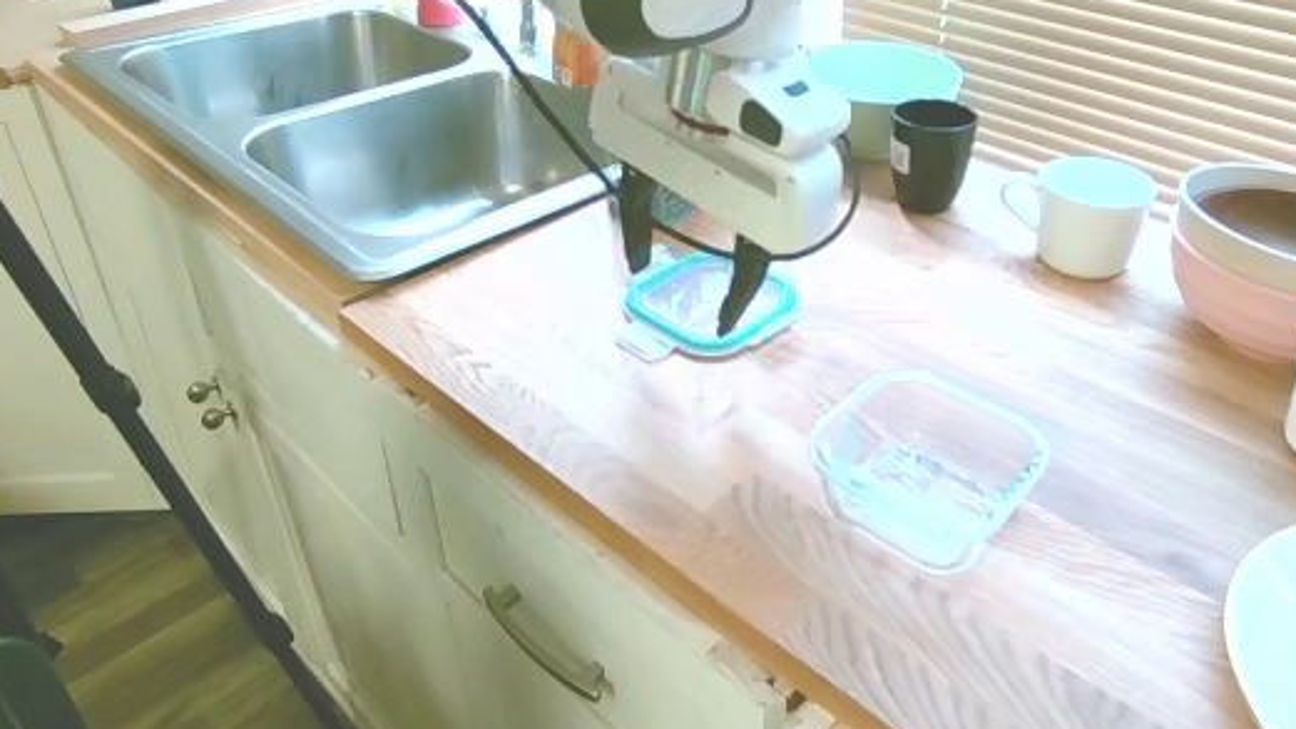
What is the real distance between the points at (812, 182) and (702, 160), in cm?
8.7
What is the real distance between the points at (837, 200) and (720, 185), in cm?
7.8
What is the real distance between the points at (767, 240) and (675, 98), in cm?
10.9
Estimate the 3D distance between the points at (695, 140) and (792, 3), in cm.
11.9
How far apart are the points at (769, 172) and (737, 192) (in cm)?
3.1
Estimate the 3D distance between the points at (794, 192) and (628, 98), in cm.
15.4
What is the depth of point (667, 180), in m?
0.68
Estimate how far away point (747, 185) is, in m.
0.63
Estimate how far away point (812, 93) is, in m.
0.61
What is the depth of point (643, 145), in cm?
68.4
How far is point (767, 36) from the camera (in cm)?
58.4
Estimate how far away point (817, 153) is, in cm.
61.1
